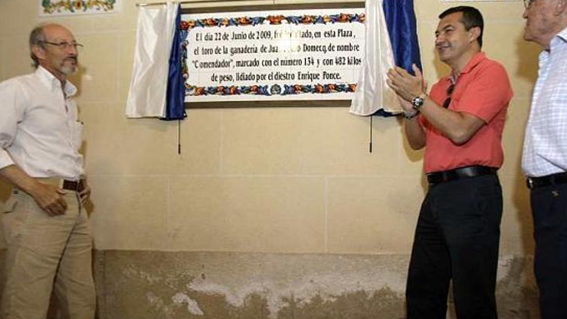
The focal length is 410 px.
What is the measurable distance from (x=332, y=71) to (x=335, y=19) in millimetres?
328

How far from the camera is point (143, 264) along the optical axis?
268 centimetres

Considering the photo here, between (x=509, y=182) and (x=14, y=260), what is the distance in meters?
2.74

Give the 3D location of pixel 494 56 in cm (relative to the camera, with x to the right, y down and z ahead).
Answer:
(130, -64, 261)

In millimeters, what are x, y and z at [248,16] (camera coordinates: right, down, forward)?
(-226, -920, 2666)

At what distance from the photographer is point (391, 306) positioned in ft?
8.49

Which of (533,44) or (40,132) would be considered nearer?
(40,132)

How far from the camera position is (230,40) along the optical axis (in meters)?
2.68

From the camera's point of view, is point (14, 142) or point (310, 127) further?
point (310, 127)

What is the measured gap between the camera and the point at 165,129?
2723 mm

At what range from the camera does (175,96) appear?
105 inches

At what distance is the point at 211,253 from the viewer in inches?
105

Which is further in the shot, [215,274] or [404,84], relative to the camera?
[215,274]

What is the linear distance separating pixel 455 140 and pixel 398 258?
1122mm

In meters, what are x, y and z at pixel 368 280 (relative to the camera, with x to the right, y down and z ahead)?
(0.54, 0.76, 2.60)

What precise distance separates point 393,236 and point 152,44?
200 centimetres

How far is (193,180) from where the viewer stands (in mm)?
2709

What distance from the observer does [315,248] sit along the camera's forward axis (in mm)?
2646

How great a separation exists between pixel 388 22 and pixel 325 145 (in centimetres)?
85

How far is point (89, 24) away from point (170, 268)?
1726 mm

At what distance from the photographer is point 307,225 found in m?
2.65
